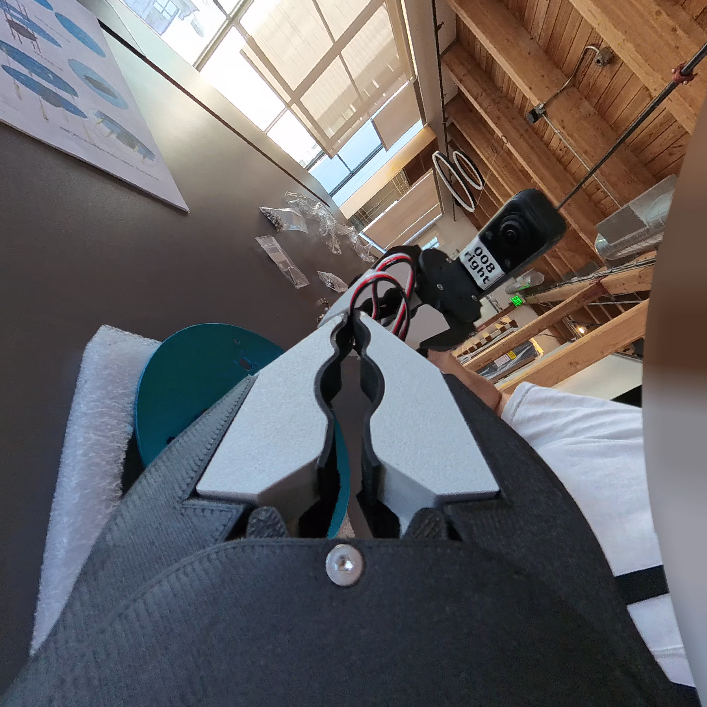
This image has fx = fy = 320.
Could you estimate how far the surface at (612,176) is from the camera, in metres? 3.11 meters.
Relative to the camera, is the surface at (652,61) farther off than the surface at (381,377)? Yep.
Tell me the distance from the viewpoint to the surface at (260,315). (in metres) 0.24 meters.
